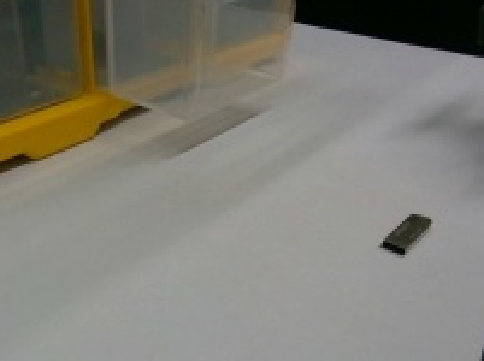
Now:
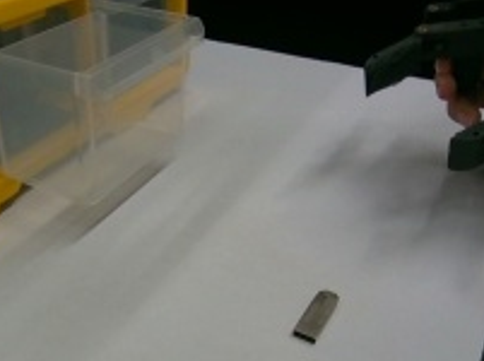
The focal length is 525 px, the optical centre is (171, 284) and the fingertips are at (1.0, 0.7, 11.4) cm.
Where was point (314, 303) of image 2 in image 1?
[406, 222]
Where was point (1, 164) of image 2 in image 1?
[108, 85]
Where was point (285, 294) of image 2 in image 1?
[375, 215]
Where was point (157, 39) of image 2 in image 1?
out of view
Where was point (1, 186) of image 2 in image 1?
[105, 104]
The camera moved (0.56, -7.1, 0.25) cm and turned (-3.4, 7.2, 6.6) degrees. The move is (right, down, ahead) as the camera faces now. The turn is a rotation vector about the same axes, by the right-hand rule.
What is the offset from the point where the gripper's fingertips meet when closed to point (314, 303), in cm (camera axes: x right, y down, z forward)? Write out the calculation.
Same point in image 1: (406, 222)
Lens distortion: small
Corrected for the turn = (406, 222) rotated by (3.4, -7.2, -6.6) degrees = (323, 172)
Parallax in y = 172 - 303 = -131 px
Pixels from centre = 172 - 284 = -112 px
Depth = (focal length · move down - pixels from centre · move ahead) / parallax = (525 · (-7.1) - (-112) · 0.25) / (-131) = (-3727.5 - (-28)) / (-131) = -3699.5 / (-131) = 28.2 cm
Right of the camera = (x - centre x) · depth / focal length = (314 - 171) · 28.2 / 525 = 7.7 cm
Down from the camera = (y - centre y) · depth / focal length = (303 - 284) · 28.2 / 525 = 1.0 cm
From the fingertips = (right, down, depth) - fingertips = (7.7, 1.0, 28.2) - (1.0, 0.7, 11.4) = (6.7, 0.3, 16.8) cm
Between the fingers? no
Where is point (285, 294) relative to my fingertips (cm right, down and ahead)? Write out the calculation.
Same point in image 1: (375, 215)
Lens distortion: small
Corrected for the turn = (375, 215) rotated by (3.4, -7.2, -6.6) degrees = (293, 168)
Parallax in y = 168 - 294 = -126 px
Pixels from centre = 168 - 284 = -116 px
Depth = (focal length · move down - pixels from centre · move ahead) / parallax = (525 · (-7.1) - (-116) · 0.25) / (-126) = (-3727.5 - (-29)) / (-126) = -3698.5 / (-126) = 29.4 cm
Right of the camera = (x - centre x) · depth / focal length = (285 - 171) · 29.4 / 525 = 6.4 cm
Down from the camera = (y - centre y) · depth / focal length = (294 - 284) · 29.4 / 525 = 0.6 cm
From the fingertips = (right, down, depth) - fingertips = (6.4, 0.6, 29.4) - (1.0, 0.7, 11.4) = (5.4, -0.1, 18.0) cm
Between the fingers? no
